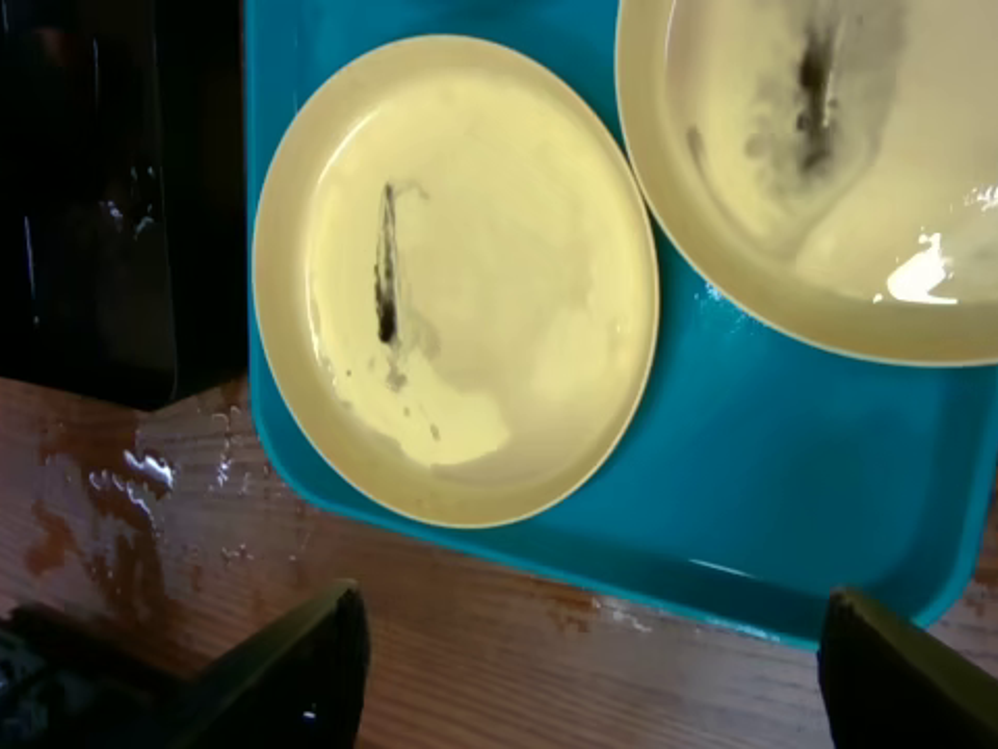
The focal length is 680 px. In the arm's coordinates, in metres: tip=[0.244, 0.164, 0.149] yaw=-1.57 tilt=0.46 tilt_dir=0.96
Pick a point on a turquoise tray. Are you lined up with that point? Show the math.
Turquoise tray: at (793, 481)
Spot straight below the gripper: (759, 402)
Gap right in the picture: about 0.013 m
Gap up in the picture: about -0.027 m
Picture right, in the arm's axes = (cos(yaw), sin(yaw)) = (cos(-1.57), sin(-1.57)) = (0.001, -1.000)
Picture up, in the arm's axes = (-sin(yaw), cos(yaw)) = (1.000, 0.001)
Move = gap right * picture right + gap up * picture up = 0.013 * (0.001, -1.000) + (-0.027) * (1.000, 0.001) = (-0.027, -0.013) m
Goal = tip + move = (0.244, 0.164) + (-0.027, -0.013) = (0.217, 0.151) m
Distance to move = sqrt((-0.027)^2 + (-0.013)^2) = 0.030 m
Lined up (within 0.02 m)? 0.030 >= 0.02, so no
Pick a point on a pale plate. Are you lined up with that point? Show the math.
Pale plate: at (464, 415)
Spot straight below the gripper: (759, 402)
Gap right in the picture: about -0.120 m
Gap up in the picture: about -0.016 m
Picture right, in the arm's axes = (cos(yaw), sin(yaw)) = (cos(-1.57), sin(-1.57)) = (0.001, -1.000)
Picture up, in the arm's axes = (-sin(yaw), cos(yaw)) = (1.000, 0.001)
Move = gap right * picture right + gap up * picture up = -0.120 * (0.001, -1.000) + (-0.016) * (1.000, 0.001) = (-0.016, 0.120) m
Goal = tip + move = (0.244, 0.164) + (-0.016, 0.120) = (0.228, 0.284) m
Distance to move = sqrt((-0.016)^2 + 0.120^2) = 0.121 m
Lined up (within 0.02 m)? 0.121 >= 0.02, so no
